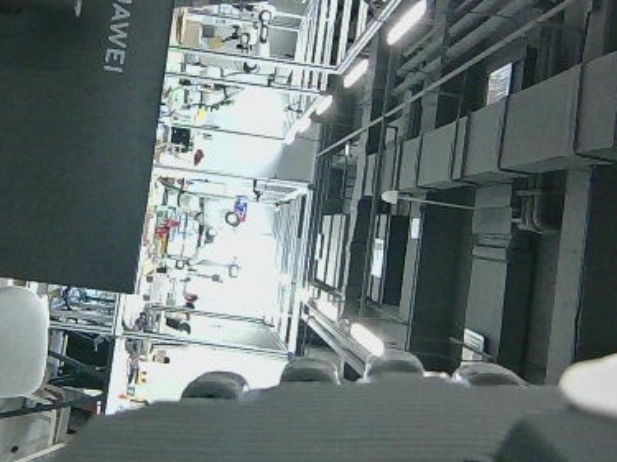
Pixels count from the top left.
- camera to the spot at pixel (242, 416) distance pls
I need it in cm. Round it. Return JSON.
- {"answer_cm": 11}
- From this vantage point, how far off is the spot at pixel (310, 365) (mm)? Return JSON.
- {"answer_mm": 152}
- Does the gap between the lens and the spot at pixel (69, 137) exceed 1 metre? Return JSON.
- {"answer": false}
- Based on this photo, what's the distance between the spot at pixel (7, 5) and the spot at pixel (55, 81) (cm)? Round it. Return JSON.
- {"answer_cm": 8}
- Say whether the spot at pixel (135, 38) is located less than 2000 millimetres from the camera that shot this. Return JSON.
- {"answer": true}
